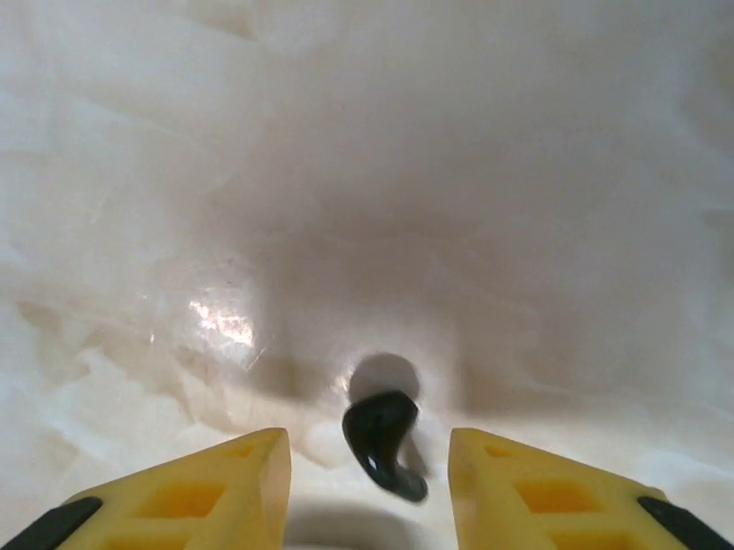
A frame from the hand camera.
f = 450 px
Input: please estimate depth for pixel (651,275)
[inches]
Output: 3.4 inches
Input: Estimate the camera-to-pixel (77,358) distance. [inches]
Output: 4.1 inches
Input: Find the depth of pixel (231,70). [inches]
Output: 3.1 inches
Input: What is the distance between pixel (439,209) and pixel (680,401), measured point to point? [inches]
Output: 2.7 inches
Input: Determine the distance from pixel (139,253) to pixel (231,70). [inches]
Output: 1.6 inches
